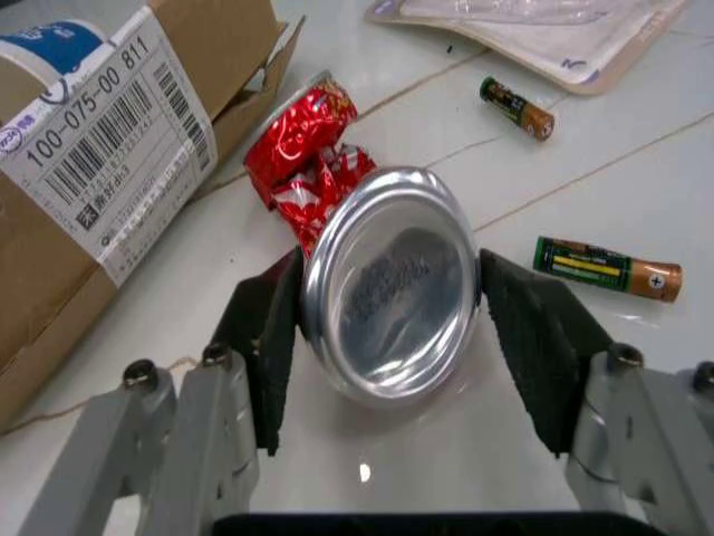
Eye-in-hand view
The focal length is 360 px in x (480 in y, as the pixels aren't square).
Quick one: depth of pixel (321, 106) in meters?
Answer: Looks like 0.148 meters.
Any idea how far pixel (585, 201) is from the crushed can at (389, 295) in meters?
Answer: Just about 0.096 meters.
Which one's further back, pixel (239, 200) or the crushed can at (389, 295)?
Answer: Pixel (239, 200) lies farther out.
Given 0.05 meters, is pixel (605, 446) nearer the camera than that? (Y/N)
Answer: N
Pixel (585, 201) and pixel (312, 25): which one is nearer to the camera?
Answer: It's pixel (585, 201).
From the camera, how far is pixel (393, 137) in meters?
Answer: Roughly 0.201 meters.
